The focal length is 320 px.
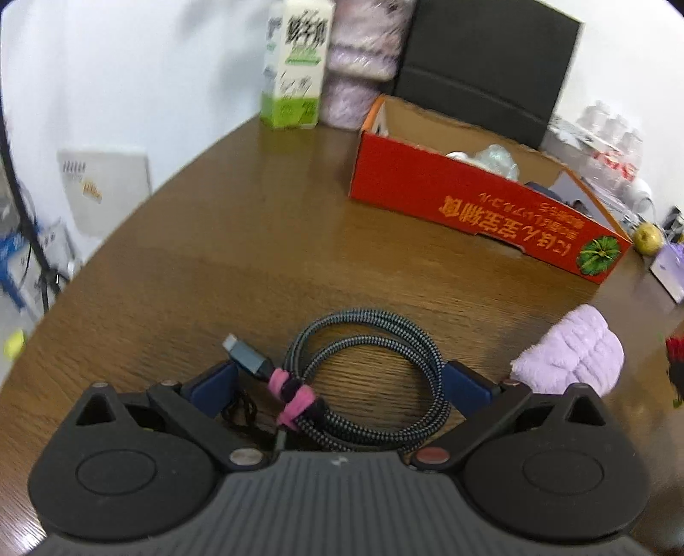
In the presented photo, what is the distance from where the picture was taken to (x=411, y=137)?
0.44 metres

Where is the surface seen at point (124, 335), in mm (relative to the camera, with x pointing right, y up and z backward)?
(-128, -30, -156)

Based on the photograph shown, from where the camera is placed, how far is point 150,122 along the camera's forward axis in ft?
1.93

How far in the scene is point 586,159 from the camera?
16.02 inches

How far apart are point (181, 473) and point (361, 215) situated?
261 millimetres

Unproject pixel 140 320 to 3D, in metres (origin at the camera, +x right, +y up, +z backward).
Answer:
(-0.122, -0.021, -0.166)

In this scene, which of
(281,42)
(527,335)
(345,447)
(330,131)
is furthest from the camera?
(330,131)

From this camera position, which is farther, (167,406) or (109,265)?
(109,265)

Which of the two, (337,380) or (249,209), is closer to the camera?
(337,380)

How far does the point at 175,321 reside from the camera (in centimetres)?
17.2

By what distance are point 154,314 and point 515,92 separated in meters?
0.53

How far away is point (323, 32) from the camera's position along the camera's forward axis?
0.34 m

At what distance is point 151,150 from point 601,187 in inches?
39.95

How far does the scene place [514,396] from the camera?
0.08 metres

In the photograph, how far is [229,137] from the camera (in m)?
0.38

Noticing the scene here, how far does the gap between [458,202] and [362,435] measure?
0.23m

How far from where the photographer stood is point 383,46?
0.36m
